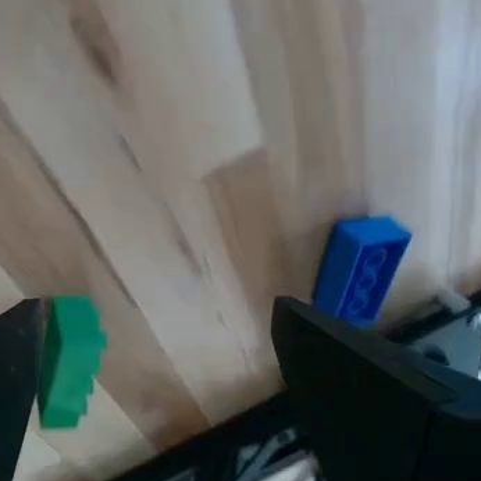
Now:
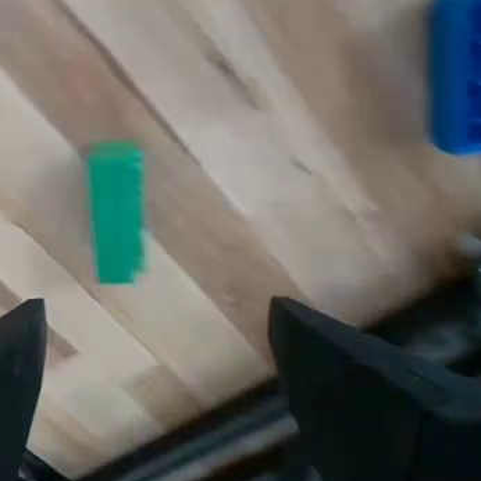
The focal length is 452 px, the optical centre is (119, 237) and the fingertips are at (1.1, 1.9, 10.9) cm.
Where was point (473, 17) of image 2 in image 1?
[363, 251]
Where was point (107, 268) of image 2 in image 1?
[57, 414]
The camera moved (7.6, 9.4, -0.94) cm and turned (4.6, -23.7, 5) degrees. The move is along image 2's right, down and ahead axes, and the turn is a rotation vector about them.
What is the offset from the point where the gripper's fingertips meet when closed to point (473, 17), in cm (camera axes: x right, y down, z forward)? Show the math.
Match in image 1: (363, 251)
Lens distortion: small
With the camera's turn undone = (363, 251) rotated by (-4.6, 23.7, -5) degrees = (704, 261)
Shift in y = 261 - 17 = 244 px
Pixels from centre = 261 - 237 = 24 px
Depth = (focal length * move down - pixels from centre * move ahead) / shift = (452 * 9.4 - 24 * (-0.94)) / 244 = (4248.8 - (-22.56)) / 244 = 4271.36 / 244 = 17.5 cm
Right of the camera: about 13.9 cm
Down from the camera: about -8.6 cm
Offset = (right, down, depth) - fingertips = (13.9, -8.6, 17.5) - (1.1, 1.9, 10.9) = (12.8, -10.5, 6.6) cm
If I closed now, would that point be between the fingertips? no
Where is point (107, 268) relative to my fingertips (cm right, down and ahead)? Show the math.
Match in image 1: (57, 414)
Lens distortion: small
With the camera's turn undone = (57, 414) rotated by (-4.6, 23.7, -5) degrees = (268, 462)
Shift in y = 462 - 268 = 194 px
Pixels from centre = 462 - 237 = 225 px
Depth = (focal length * move down - pixels from centre * move ahead) / shift = (452 * 9.4 - 225 * (-0.94)) / 194 = (4248.8 - (-211.5)) / 194 = 4460.3 / 194 = 23.0 cm
Right of the camera = (x - centre x) * depth / focal length = (107 - 119) * 23.0 / 452 = -0.6 cm
Down from the camera = (y - centre y) * depth / focal length = (268 - 237) * 23.0 / 452 = 1.6 cm
Offset = (right, down, depth) - fingertips = (-0.6, 1.6, 23.0) - (1.1, 1.9, 10.9) = (-1.7, -0.3, 12.1) cm
If I closed now, would that point be between the fingertips? no
